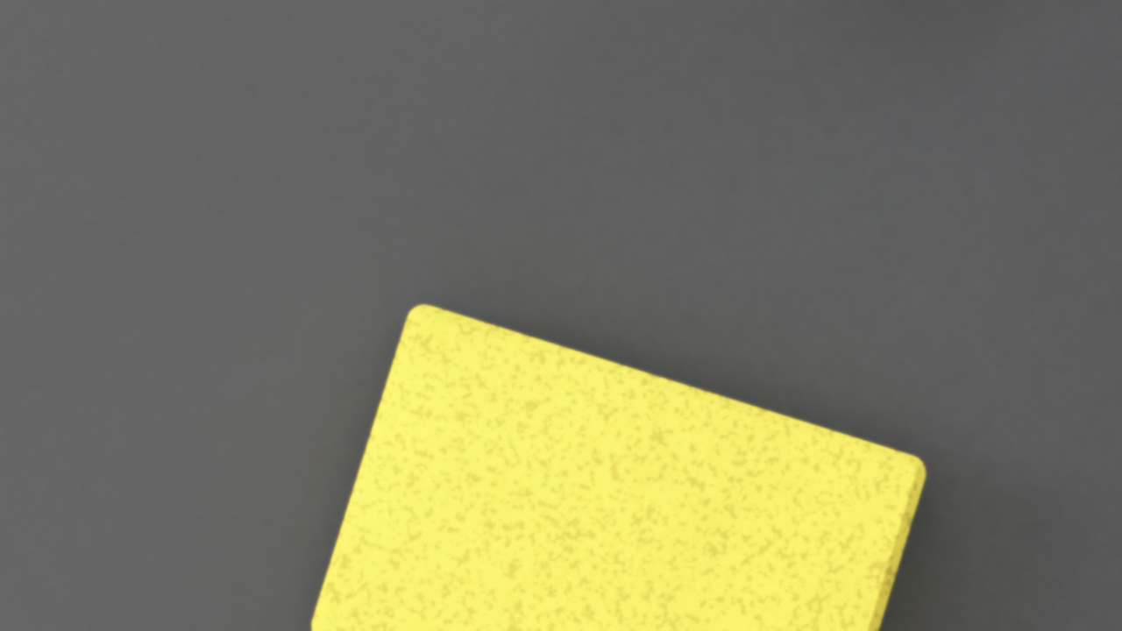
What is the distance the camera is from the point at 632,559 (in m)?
0.813

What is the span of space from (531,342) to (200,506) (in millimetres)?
72

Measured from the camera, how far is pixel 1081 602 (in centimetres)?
84.0

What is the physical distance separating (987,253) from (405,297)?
108 mm

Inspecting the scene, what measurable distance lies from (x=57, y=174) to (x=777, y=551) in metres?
0.152

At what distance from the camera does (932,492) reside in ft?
2.758

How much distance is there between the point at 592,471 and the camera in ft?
2.671

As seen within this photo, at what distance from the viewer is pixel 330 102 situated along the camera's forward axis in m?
0.844

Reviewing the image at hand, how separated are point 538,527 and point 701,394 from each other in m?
0.038

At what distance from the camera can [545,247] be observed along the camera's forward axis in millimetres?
843

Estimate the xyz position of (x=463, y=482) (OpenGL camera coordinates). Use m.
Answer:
(-0.018, -0.030, -0.814)

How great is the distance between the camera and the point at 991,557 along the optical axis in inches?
33.07

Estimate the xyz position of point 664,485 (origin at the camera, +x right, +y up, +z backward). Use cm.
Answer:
(1.9, -3.0, -81.4)

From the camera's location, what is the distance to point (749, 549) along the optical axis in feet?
2.669

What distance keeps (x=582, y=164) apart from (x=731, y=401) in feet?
0.190

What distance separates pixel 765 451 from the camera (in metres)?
0.814

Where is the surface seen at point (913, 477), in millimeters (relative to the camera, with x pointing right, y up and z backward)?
(63, -29, -814)

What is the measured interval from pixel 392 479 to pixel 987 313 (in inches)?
4.60
